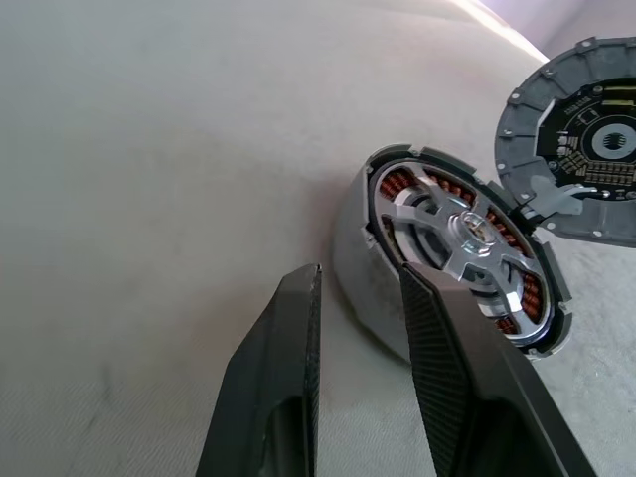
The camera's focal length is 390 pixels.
What's the spatial distance between the spoked rotor at (467,241) and the spot at pixel (336,160)? [inches]
Answer:
3.1 inches.
I want to know how far the spoked rotor at (467,241) is from the camera. [inches]
Answer:
5.7 inches.
Need the closer of the spot at pixel (569,179) and the spot at pixel (340,272) to the camera.
Answer:
The spot at pixel (340,272).
Is the spot at pixel (585,159) nearer the camera than the spot at pixel (64,409), or is it the reverse?
Answer:
The spot at pixel (64,409).
Next: the spot at pixel (305,375) or the spot at pixel (336,160), which is closer to the camera?
Answer:
The spot at pixel (305,375).
How far do you reckon the spot at pixel (69,331) is from the spot at pixel (340,272)? [inches]
Answer:
3.2 inches.
Depth of the spot at pixel (69,331) from the viewer? [inches]
Answer:
3.9 inches.
How much distance lies between the spot at pixel (305,375) and the spot at pixel (585,159), point to point? [inches]
Answer:
6.0 inches.
